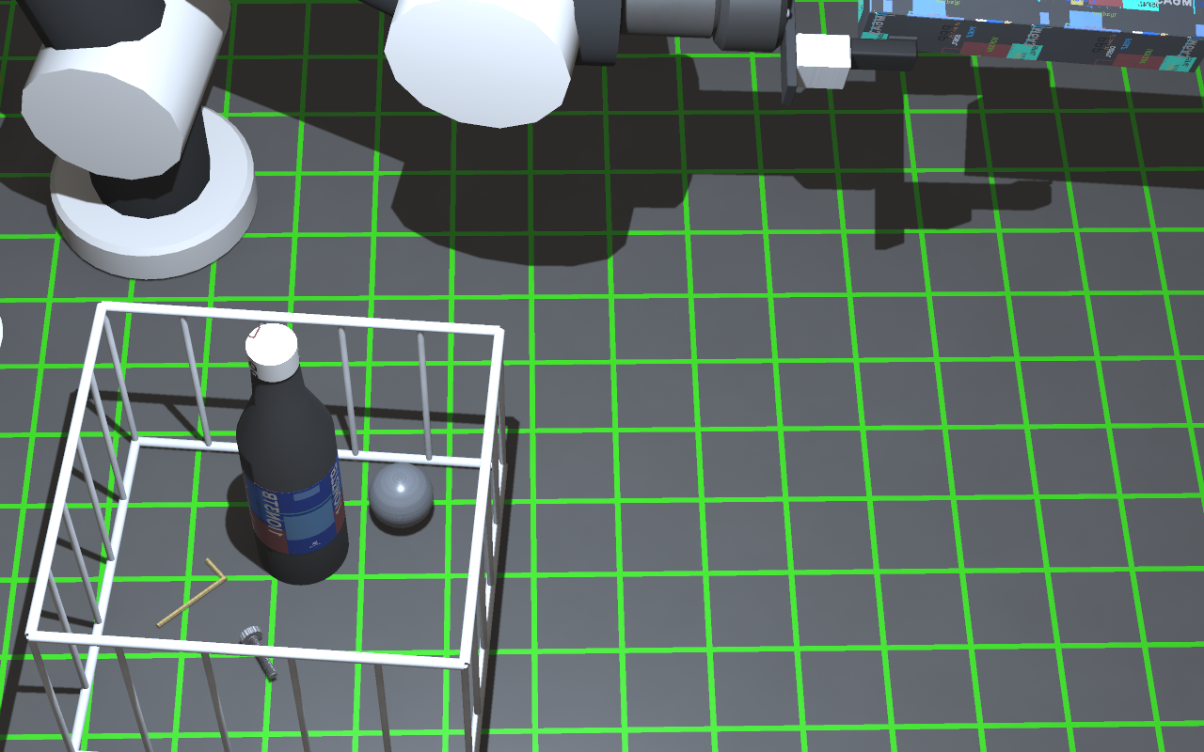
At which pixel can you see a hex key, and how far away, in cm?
[198,596], 160.6 cm

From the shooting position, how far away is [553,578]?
162.2 centimetres

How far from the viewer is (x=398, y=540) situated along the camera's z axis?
5.367ft

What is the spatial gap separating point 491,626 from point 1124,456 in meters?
0.45

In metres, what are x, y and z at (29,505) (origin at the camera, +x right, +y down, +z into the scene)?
(-0.379, 0.086, 1.646)

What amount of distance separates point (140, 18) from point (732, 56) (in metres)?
0.48

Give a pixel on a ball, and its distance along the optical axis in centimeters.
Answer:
(401, 494), 160.9 centimeters

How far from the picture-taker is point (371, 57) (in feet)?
6.14

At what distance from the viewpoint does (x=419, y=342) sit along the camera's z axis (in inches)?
61.01

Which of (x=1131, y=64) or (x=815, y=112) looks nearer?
(x=1131, y=64)

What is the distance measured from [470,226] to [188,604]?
35.8cm

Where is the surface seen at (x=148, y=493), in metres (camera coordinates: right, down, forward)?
(-0.302, 0.079, 1.652)

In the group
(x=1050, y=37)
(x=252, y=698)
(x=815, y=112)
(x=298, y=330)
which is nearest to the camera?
(x=1050, y=37)

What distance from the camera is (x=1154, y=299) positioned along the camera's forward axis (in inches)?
69.27

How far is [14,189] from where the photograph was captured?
179.5 cm

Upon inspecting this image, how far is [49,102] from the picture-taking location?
1.62m

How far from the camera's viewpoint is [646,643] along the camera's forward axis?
1.60 m

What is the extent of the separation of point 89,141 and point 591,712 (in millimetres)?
502

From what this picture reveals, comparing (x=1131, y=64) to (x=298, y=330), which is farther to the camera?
(x=298, y=330)
